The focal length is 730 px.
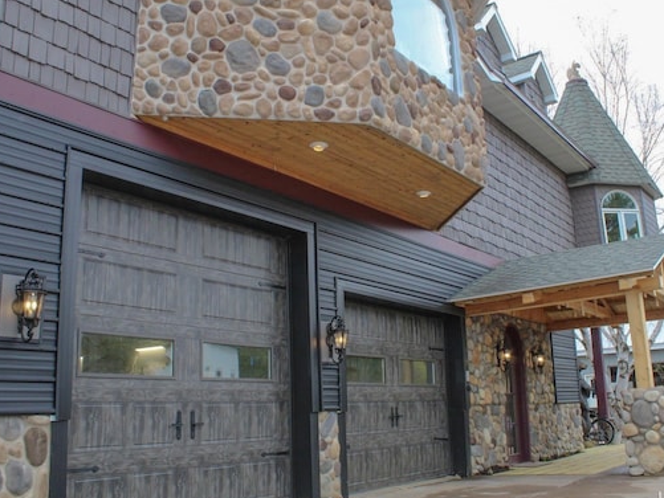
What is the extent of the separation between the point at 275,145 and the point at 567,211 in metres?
10.4

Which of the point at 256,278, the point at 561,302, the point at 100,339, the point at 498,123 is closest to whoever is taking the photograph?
the point at 100,339

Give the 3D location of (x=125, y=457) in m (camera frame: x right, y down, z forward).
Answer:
(-1.67, 1.69, 5.99)

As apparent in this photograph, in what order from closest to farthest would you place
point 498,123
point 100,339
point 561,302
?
point 100,339 < point 561,302 < point 498,123

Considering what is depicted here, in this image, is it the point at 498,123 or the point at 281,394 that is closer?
the point at 281,394

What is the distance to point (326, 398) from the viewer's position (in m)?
7.58

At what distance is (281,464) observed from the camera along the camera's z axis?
24.2 ft

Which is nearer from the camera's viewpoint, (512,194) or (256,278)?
(256,278)

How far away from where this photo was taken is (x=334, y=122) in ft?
21.0

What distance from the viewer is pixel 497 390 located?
11294 mm

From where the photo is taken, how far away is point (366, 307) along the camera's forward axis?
9087 mm

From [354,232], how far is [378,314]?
4.18ft

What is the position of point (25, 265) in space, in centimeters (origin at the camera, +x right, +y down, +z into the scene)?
(-217, 12, 525)

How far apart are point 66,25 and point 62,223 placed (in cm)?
160

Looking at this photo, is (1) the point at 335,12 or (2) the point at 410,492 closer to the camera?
(1) the point at 335,12

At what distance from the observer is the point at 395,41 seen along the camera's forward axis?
715 cm

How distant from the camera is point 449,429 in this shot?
10329 mm

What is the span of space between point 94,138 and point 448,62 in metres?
4.12

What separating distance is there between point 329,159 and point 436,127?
1212mm

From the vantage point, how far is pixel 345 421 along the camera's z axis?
25.7 ft

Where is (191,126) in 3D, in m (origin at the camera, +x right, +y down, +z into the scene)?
(-1.24, -1.08, 6.45)

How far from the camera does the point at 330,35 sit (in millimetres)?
6498

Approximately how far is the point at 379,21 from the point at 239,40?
1323 millimetres
